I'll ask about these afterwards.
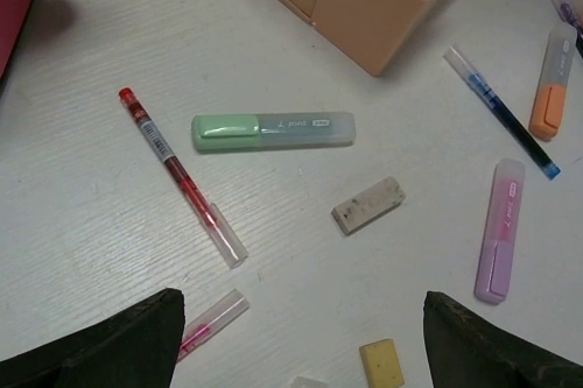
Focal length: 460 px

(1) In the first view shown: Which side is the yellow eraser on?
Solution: right
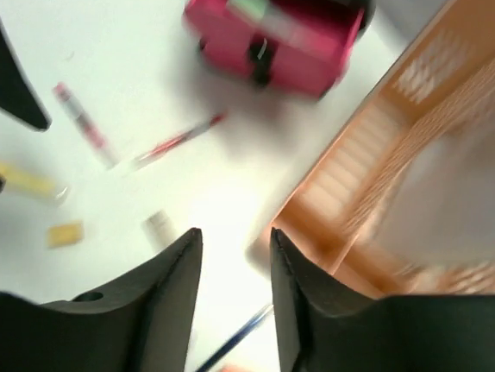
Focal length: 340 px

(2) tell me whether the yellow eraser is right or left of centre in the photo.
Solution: left
